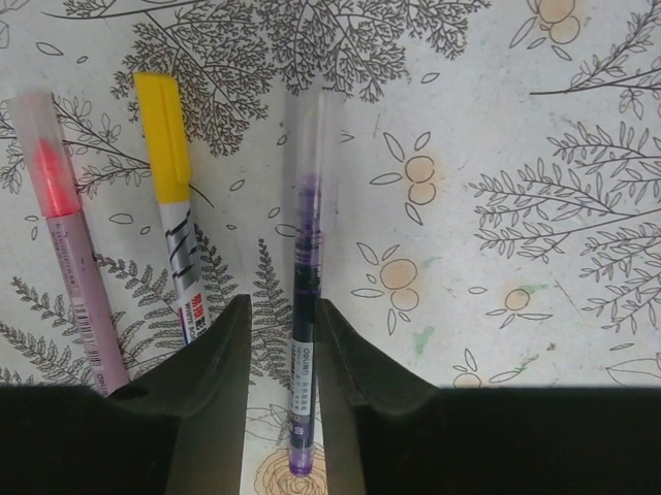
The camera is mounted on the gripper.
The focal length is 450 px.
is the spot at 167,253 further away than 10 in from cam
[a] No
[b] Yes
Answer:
a
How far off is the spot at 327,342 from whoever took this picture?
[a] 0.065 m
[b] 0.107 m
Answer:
b
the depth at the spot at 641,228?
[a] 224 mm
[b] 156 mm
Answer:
b
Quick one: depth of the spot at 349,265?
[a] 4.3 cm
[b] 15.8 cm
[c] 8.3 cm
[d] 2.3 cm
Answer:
b
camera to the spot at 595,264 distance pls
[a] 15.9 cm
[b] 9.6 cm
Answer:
a
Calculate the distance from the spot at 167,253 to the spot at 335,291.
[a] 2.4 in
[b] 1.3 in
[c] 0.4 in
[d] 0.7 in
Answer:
a
